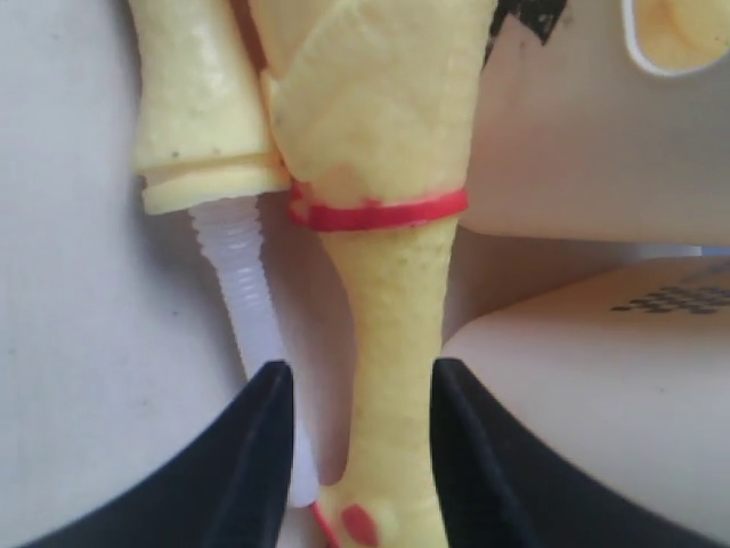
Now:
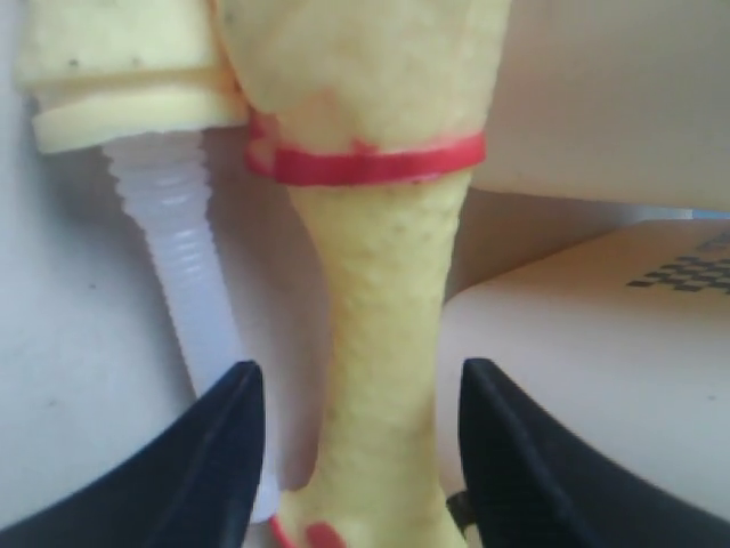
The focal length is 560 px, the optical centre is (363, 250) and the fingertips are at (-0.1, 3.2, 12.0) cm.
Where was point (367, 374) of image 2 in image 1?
[384, 377]
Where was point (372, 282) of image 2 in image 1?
[385, 302]
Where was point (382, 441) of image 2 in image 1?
[398, 432]
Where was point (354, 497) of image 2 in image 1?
[379, 481]
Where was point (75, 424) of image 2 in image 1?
[160, 420]
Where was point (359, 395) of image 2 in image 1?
[379, 394]
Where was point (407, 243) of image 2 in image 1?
[409, 272]
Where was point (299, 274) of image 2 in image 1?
[333, 307]
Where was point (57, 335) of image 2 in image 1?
[149, 349]
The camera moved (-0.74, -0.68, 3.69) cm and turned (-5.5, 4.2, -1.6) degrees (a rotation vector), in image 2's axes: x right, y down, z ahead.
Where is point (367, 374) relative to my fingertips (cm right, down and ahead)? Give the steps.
In image 1: (384, 377)
Lens distortion: small
Without the rotation = (384, 377) rotated by (5.5, -4.2, 1.6) degrees = (340, 321)
Disparity in y = 321 - 374 = -53 px
Pixels from centre = 321 - 250 = 71 px
Depth = (focal length · move down - pixels from centre · move ahead) / disparity = (560 · (-0.68) - 71 · 3.69) / (-53) = (-380.8 - 261.99) / (-53) = -642.79 / (-53) = 12.1 cm
Right of the camera = (x - centre x) · depth / focal length = (367 - 363) · 12.1 / 560 = 0.1 cm
Down from the camera = (y - centre y) · depth / focal length = (374 - 250) · 12.1 / 560 = 2.7 cm
From the fingertips = (right, down, depth) - fingertips = (0.1, 2.7, 12.1) - (-0.1, 3.2, 12.0) = (0.2, -0.5, 0.1) cm
Between the fingers? yes
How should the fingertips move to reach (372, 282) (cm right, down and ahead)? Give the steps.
In image 1: (385, 302)
Lens distortion: small
Without the rotation = (385, 302) rotated by (5.5, -4.2, 1.6) degrees = (343, 248)
Disparity in y = 248 - 282 = -34 px
Pixels from centre = 248 - 250 = -2 px
Depth = (focal length · move down - pixels from centre · move ahead) / disparity = (560 · (-0.68) - (-2) · 3.69) / (-34) = (-380.8 - (-7.38)) / (-34) = -373.42 / (-34) = 11.0 cm
Right of the camera = (x - centre x) · depth / focal length = (372 - 363) · 11.0 / 560 = 0.2 cm
Down from the camera = (y - centre y) · depth / focal length = (282 - 250) · 11.0 / 560 = 0.6 cm
From the fingertips = (right, down, depth) - fingertips = (0.2, 0.6, 11.0) - (-0.1, 3.2, 12.0) = (0.3, -2.6, -1.0) cm
Between the fingers? no
